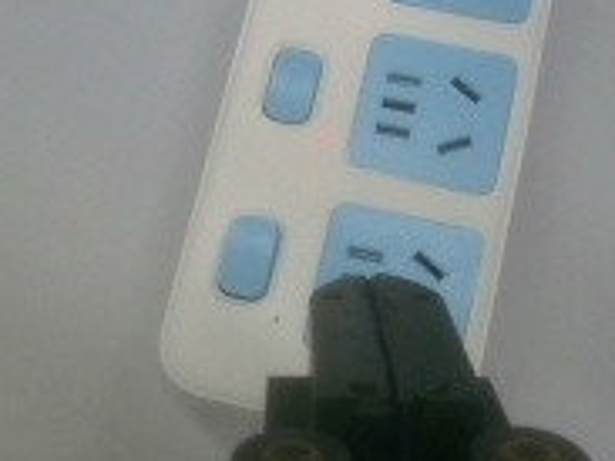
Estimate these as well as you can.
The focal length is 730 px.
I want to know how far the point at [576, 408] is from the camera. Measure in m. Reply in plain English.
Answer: Around 0.182 m.
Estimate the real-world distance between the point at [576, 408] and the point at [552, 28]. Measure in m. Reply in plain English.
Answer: Approximately 0.103 m.
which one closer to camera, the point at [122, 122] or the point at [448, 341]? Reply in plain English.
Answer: That's the point at [448, 341].
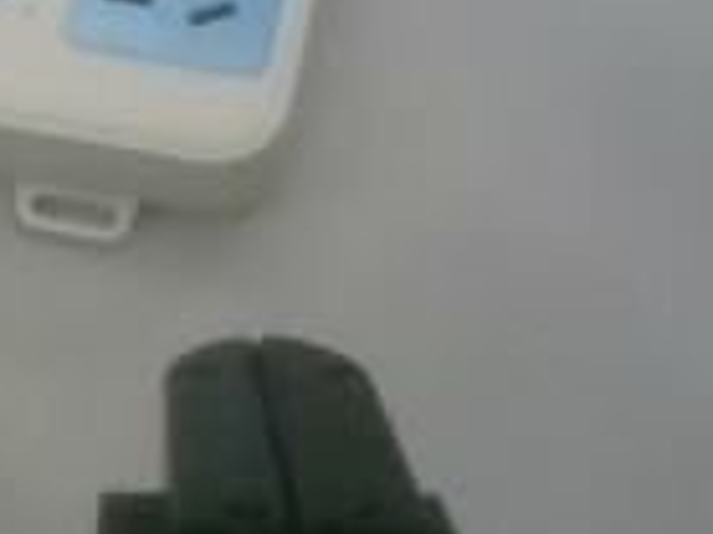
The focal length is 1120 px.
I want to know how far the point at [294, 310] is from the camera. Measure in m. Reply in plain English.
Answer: Around 0.204 m.
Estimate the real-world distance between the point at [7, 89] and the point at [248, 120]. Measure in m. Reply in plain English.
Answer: Approximately 0.040 m.
